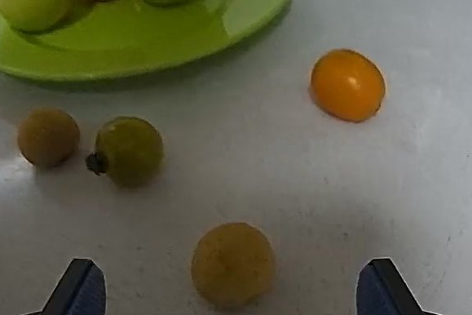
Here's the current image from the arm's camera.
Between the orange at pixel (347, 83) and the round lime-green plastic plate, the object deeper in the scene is the round lime-green plastic plate.
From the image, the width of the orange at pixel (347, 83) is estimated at 1.4 inches.
